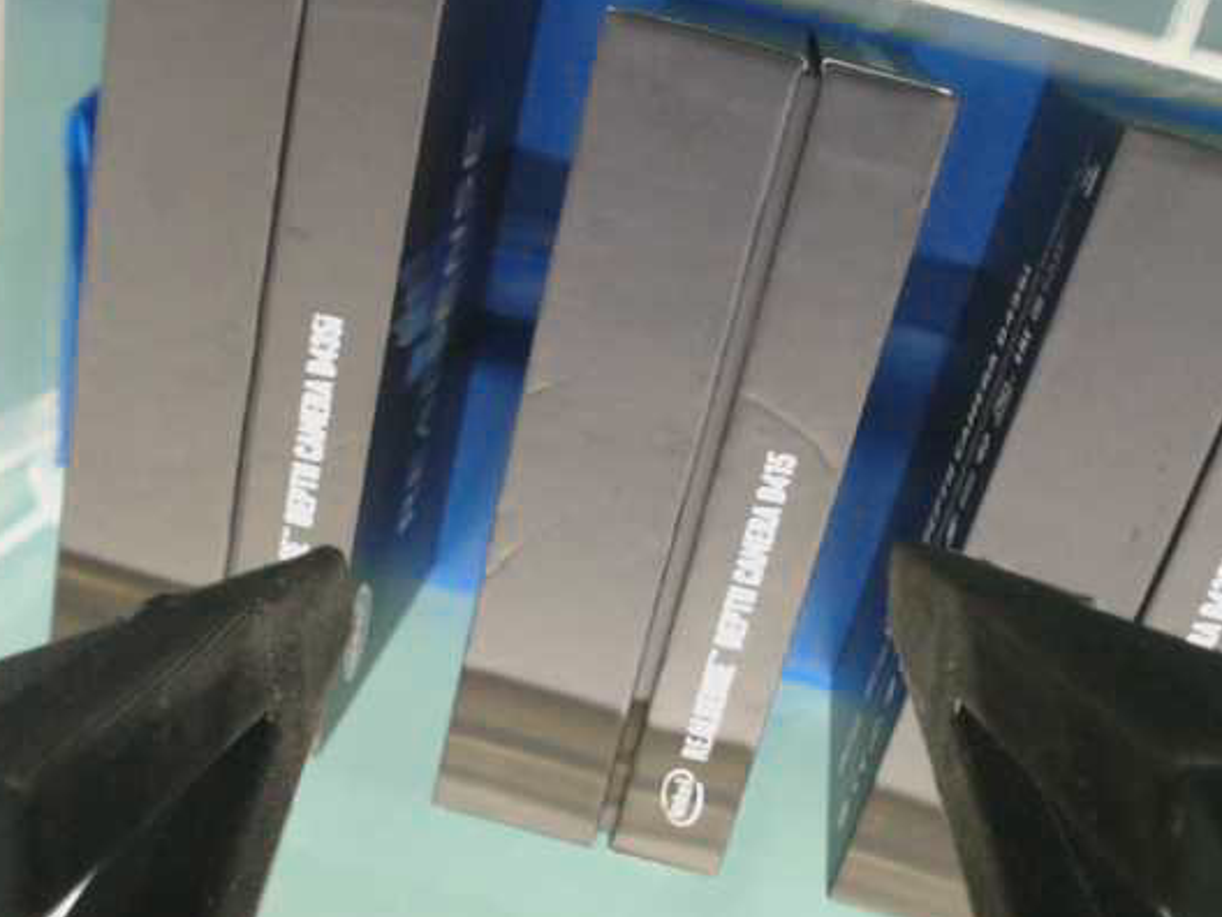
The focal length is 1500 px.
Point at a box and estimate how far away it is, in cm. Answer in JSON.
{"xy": [878, 128], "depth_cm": 22.2}
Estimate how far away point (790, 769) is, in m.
0.364
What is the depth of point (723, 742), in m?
0.263
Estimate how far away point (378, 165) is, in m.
0.234
